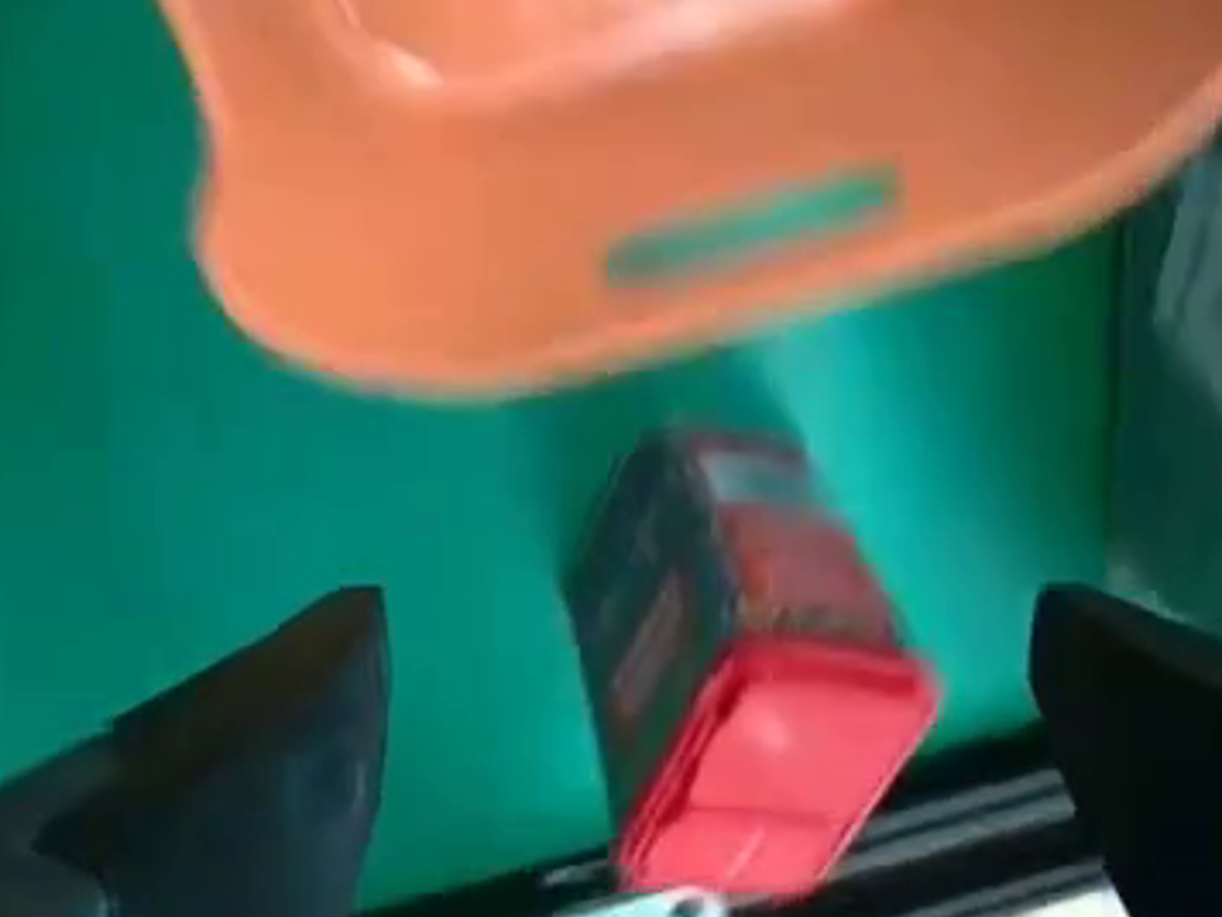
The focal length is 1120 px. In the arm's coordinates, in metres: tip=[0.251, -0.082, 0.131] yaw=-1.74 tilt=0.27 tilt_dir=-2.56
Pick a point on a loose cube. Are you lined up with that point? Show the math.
Loose cube: pixel (729, 664)
Spot straight below the gripper: (595, 293)
Gap right in the picture ~ 0.019 m
Gap up in the picture ~ -0.061 m
Picture right, in the arm's axes = (cos(yaw), sin(yaw)) = (cos(-1.74), sin(-1.74)) = (-0.168, -0.986)
Picture up, in the arm's axes = (-sin(yaw), cos(yaw)) = (0.986, -0.168)
Move = gap right * picture right + gap up * picture up = 0.019 * (-0.168, -0.986) + (-0.061) * (0.986, -0.168) = (-0.063, -0.008) m
Target = tip + move = (0.251, -0.082) + (-0.063, -0.008) = (0.188, -0.090) m
Length of the move = sqrt((-0.063)**2 + (-0.008)**2) = 0.064 m
Lined up (within 0.02 m)? 0.064 >= 0.02, so no
